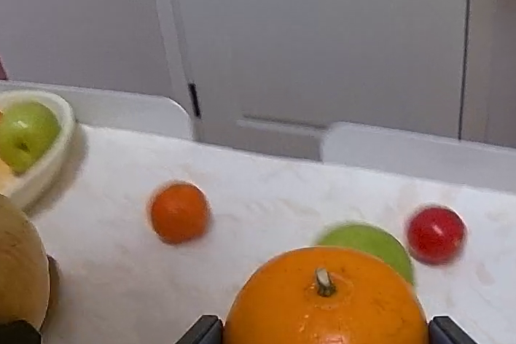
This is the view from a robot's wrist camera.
**Question:** Reading the picture as a north-up map, is the orange @ 323,329 further south than the green apple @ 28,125?
A. no B. yes
**Answer:** B

**Question:** If the gripper were directly over the green apple but should be over the orange @ 323,329, which way should it shift to correct the error, right or left?
A. right B. left
**Answer:** A

**Question:** Towing the red fruit @ 437,231 and the orange @ 323,329 away from the lens together, is the orange @ 323,329 the trailing one?
A. yes B. no
**Answer:** A

**Question:** Would a camera move just long enough to touch the orange @ 323,329 be too short to touch the red fruit @ 437,231?
A. yes B. no
**Answer:** A

**Question:** To get the red fruit @ 437,231 sliding away from the green apple, which side of it do I hit, right or left, camera view?
A. right B. left
**Answer:** B

**Question:** Suppose the image is mirrored top-to-bottom; is the green apple then positioned lower in it than the red fruit @ 437,231?
A. yes B. no
**Answer:** A

